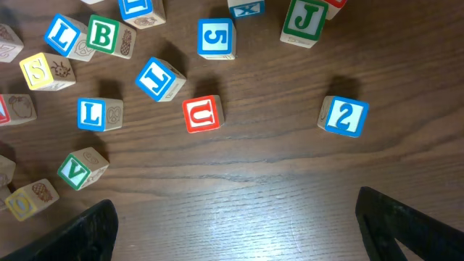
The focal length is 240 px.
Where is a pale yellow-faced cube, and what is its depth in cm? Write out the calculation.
Location: (46, 68)
Opposite edges: (40, 53), (54, 90)
Apparent size = sqrt((54 - 40)^2 + (90 - 53)^2) = 40 px
Physical size: about 3.8 cm
Depth = focal length * physical size / apparent size = 240 * 3.8 / 40 = 22.8 cm
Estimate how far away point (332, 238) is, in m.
0.240
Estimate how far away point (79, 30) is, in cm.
21.7
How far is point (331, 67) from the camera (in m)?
0.218
